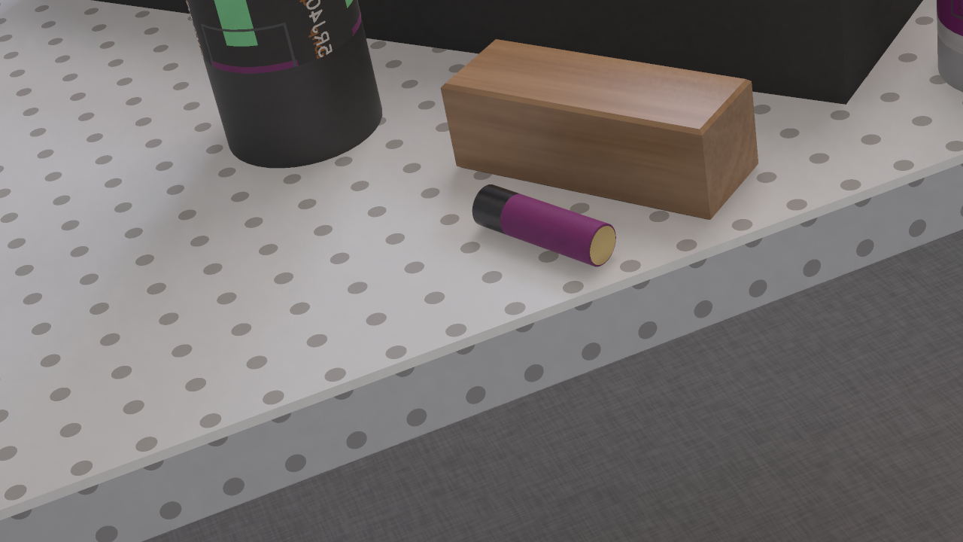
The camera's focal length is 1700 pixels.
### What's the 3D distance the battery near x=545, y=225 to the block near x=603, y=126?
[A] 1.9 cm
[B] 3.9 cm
[B]

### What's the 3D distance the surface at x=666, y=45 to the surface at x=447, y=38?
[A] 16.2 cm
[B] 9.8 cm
[B]

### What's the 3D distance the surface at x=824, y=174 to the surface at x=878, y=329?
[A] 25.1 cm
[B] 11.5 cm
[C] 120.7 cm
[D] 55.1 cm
[C]

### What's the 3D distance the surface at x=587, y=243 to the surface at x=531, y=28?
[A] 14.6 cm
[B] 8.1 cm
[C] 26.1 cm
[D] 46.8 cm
[A]

